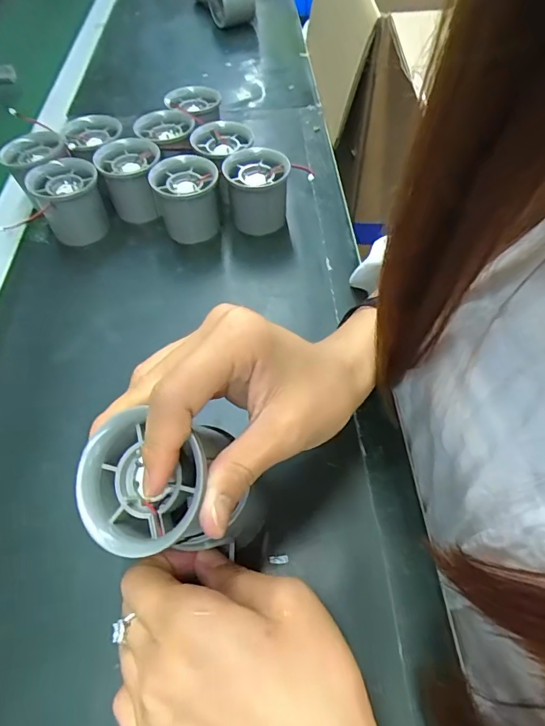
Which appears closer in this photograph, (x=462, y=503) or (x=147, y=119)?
(x=462, y=503)

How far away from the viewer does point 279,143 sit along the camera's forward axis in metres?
0.491

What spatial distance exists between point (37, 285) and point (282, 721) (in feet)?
1.148

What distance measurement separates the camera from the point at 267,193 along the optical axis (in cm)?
36.1

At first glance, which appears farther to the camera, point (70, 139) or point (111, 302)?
point (70, 139)

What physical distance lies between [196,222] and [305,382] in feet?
0.957

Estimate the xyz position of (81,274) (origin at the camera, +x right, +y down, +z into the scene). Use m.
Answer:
(-0.161, -0.074, 0.373)

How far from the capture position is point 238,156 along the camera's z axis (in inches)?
14.92

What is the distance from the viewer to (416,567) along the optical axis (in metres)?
0.236

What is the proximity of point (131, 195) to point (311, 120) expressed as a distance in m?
0.252

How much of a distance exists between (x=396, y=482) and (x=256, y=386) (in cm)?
13.4

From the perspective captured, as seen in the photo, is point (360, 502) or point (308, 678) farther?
point (360, 502)

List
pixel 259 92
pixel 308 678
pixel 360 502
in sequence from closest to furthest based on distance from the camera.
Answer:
1. pixel 308 678
2. pixel 360 502
3. pixel 259 92

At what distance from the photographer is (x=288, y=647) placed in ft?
0.502

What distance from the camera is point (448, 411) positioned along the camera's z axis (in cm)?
17.9

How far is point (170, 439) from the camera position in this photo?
0.526ft

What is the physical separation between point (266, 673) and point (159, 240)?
1.119 feet

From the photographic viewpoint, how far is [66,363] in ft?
1.051

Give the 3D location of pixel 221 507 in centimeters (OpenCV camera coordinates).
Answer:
(-1.8, 5.3, 16.0)

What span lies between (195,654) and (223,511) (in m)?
0.048

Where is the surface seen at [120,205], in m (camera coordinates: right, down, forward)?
(-0.136, -0.141, 0.394)

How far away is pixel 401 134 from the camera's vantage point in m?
0.498

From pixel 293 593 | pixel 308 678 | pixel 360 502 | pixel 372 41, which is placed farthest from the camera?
pixel 372 41
